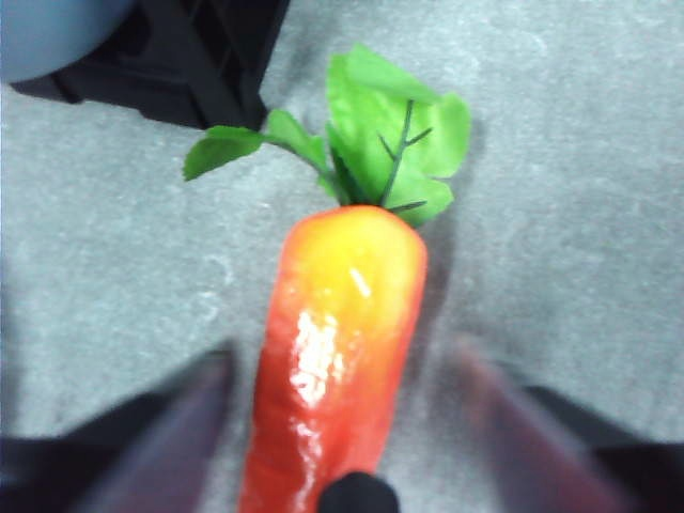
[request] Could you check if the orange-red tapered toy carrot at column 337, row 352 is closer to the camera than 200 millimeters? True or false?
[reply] true
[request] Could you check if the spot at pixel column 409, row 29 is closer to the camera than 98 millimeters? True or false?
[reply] false
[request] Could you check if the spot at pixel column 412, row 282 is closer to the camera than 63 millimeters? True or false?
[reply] false
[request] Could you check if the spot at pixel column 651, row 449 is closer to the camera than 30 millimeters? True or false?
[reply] false
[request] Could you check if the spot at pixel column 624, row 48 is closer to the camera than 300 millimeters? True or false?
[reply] true
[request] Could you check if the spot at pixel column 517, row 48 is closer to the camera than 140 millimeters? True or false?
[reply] false
